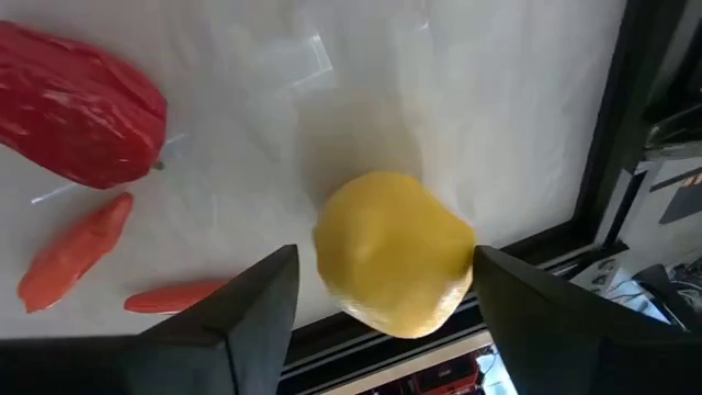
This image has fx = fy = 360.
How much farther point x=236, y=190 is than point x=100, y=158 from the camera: 0.040 metres.
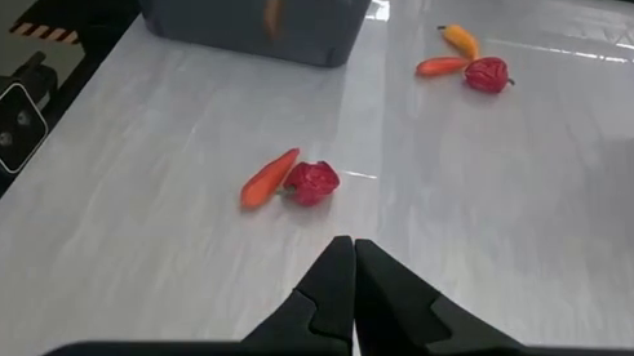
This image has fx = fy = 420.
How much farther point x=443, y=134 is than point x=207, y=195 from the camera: 0.069 metres.
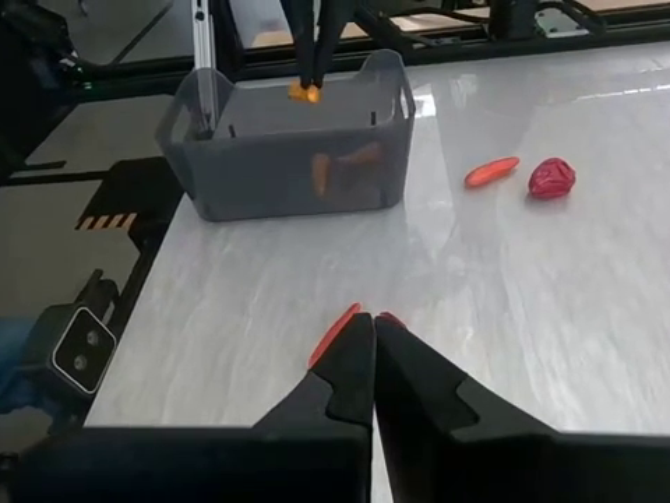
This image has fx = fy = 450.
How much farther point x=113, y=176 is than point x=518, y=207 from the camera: 1.696 metres.
